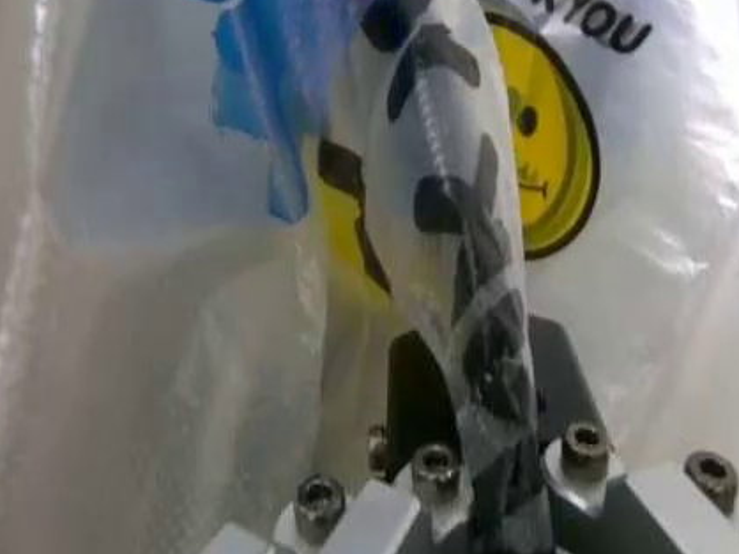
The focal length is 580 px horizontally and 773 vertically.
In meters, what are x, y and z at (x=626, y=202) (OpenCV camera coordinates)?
(0.163, -0.035, 0.354)

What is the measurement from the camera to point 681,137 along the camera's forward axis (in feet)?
1.09

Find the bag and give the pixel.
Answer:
(471,321)

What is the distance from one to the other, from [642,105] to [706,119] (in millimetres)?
36

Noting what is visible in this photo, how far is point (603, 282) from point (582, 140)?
7.0cm

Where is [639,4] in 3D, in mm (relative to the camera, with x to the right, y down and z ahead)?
(162, -122, 338)

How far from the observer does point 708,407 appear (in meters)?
0.36

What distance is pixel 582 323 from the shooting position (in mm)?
376

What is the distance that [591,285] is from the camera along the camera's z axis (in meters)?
0.37

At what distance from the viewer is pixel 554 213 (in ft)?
1.26

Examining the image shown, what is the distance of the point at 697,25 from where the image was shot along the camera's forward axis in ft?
1.06

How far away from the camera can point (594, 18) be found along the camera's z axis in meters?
0.35

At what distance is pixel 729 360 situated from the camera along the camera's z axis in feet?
1.15
